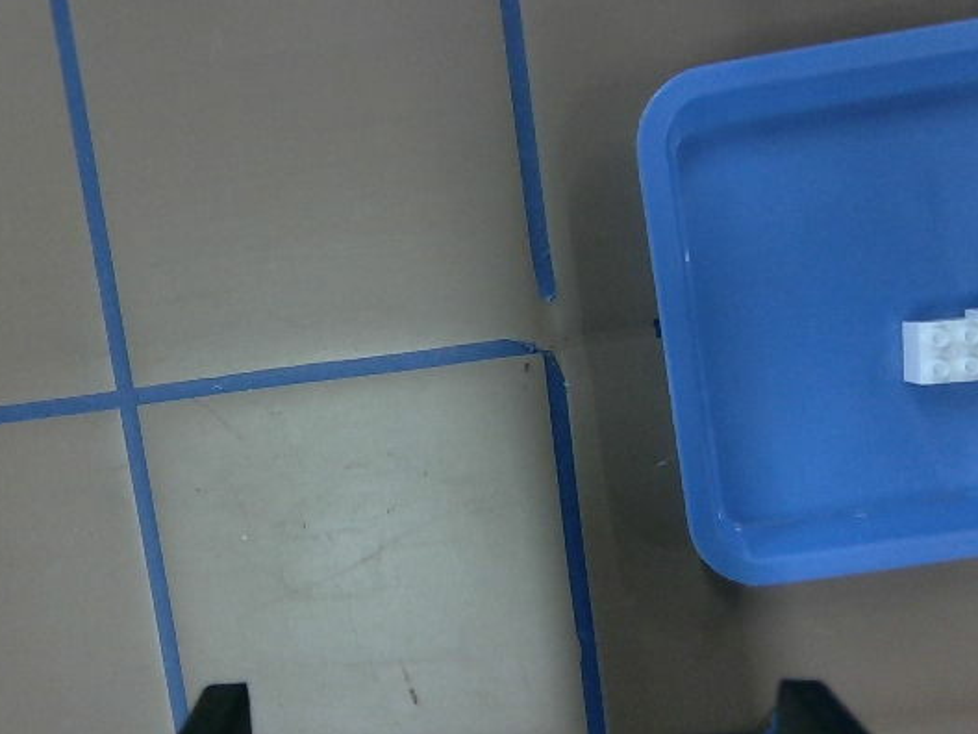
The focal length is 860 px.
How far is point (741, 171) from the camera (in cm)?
45.3
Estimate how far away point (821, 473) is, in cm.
46.8
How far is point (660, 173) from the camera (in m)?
0.425
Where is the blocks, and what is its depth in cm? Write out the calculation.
Location: (969, 347)
Edge pixels: (968, 311), (974, 381)
Apparent span = √((974 − 968)² + (381 − 311)²) = 70 px
True span ≈ 3.6 cm
Distance = focal length × true span ÷ apparent span = 860 × 3.6 ÷ 70 = 44.2 cm
